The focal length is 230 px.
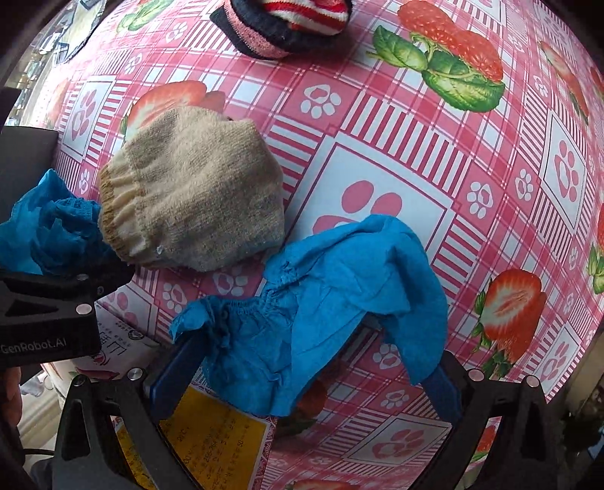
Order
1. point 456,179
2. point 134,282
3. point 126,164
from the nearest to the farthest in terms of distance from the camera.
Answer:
point 126,164 < point 456,179 < point 134,282

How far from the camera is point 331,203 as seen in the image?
3.96 inches

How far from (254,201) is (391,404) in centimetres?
14.5

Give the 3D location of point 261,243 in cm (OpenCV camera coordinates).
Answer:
(-1.7, -0.6, 8.9)

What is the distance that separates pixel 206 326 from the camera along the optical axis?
0.100 metres

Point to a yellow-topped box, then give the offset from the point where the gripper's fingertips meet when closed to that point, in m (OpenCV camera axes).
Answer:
(215, 440), offset (-0.046, 0.056, -0.045)

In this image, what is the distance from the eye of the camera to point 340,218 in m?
0.101

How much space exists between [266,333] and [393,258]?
6.7 centimetres

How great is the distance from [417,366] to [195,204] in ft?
0.340

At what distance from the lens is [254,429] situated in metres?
0.102

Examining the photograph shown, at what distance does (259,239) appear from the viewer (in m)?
0.088

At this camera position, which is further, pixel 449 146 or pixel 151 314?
pixel 151 314

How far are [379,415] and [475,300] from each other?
98mm

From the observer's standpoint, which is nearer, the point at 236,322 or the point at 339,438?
the point at 236,322

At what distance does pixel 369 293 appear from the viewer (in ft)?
0.244

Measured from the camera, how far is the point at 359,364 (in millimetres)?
117

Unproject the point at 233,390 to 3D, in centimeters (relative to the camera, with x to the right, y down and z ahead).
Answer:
(-3.7, 6.9, 10.3)

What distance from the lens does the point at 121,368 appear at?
8.9 centimetres
